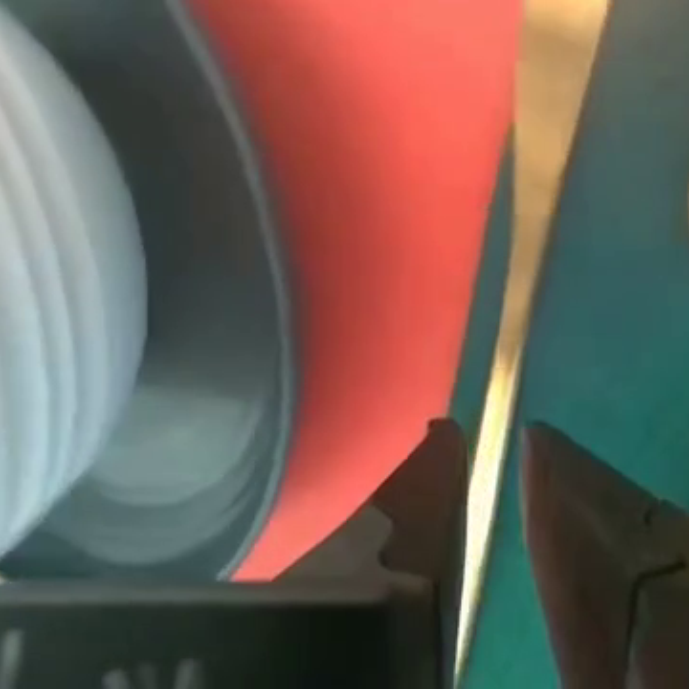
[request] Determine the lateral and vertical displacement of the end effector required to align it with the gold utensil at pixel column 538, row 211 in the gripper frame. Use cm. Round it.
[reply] right 1 centimeter, then up 4 centimeters
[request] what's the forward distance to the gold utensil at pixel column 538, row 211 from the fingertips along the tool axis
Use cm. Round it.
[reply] 3 centimeters
